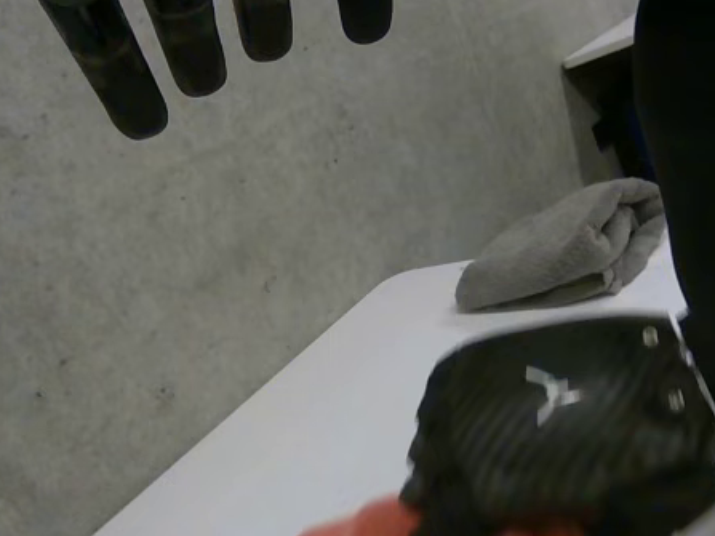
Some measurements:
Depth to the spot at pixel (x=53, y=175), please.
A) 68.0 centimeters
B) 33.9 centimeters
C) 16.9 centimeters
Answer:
A)
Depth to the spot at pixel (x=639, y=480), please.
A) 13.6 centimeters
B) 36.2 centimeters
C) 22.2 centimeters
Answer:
C)
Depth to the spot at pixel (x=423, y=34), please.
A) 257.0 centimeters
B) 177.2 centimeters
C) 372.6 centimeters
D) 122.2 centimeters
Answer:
D)
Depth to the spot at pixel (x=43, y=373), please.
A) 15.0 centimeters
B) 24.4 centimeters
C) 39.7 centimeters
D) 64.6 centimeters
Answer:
D)
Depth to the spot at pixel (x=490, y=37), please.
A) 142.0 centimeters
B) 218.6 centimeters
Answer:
A)
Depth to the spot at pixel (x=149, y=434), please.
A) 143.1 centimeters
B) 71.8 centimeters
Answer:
B)
